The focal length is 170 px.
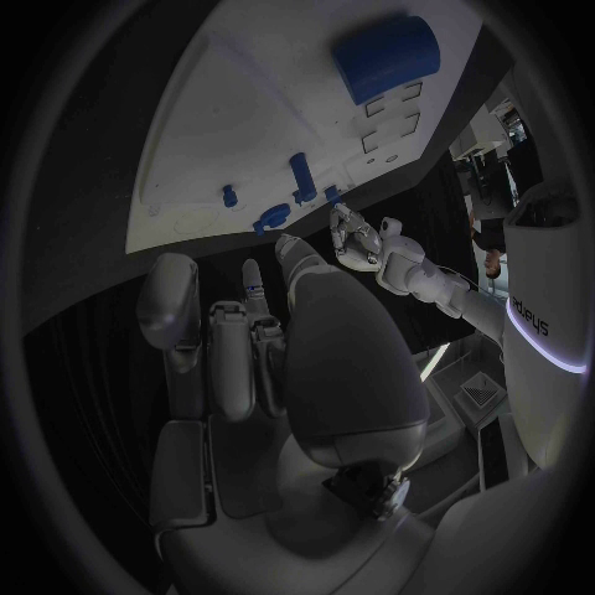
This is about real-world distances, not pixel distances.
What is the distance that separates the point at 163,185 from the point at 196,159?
0.030 m

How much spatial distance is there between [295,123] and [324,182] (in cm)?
16.3

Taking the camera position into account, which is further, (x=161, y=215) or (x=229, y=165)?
(x=161, y=215)

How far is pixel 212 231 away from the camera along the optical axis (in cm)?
25.5

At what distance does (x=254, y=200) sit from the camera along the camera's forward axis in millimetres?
225

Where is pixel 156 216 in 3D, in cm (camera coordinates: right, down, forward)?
(-14.6, -6.9, 13.5)

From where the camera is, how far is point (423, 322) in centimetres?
112.6

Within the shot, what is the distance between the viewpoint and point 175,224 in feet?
0.568

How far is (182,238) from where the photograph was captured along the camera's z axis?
21.7 cm

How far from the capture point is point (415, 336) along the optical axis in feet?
3.861

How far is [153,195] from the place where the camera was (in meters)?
0.090

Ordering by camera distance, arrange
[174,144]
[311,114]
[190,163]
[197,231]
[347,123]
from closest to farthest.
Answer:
[174,144], [190,163], [311,114], [347,123], [197,231]

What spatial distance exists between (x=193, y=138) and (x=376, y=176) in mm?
363

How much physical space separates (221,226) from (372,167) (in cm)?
28.0

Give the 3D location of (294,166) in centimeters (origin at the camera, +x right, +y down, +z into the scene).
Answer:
(0.1, -10.0, 14.2)

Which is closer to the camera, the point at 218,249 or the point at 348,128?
the point at 348,128

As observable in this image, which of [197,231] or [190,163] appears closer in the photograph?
[190,163]

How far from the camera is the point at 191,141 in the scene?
72 millimetres

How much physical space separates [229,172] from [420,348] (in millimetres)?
1660

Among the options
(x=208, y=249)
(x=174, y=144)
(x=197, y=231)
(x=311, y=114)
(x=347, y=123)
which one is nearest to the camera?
(x=174, y=144)

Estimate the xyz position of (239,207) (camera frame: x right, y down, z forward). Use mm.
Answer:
(-79, -105, 226)

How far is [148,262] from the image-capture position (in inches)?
8.47

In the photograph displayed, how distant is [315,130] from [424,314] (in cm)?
145.0
